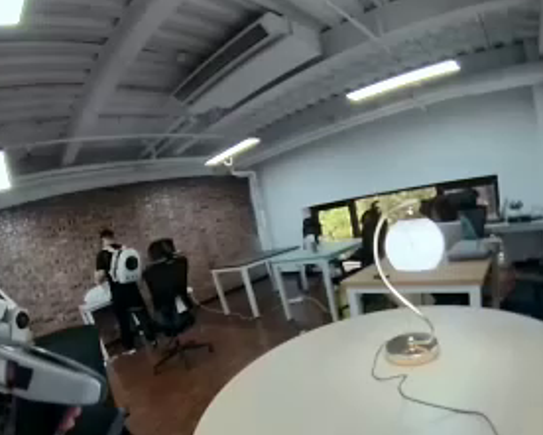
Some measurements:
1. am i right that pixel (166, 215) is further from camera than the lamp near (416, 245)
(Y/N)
Y
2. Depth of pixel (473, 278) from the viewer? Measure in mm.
1121 mm
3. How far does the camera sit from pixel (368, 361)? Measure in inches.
27.1 in
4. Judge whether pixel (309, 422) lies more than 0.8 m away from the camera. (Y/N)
N
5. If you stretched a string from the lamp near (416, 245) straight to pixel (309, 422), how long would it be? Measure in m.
0.440 m
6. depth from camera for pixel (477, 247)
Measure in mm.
1486 mm
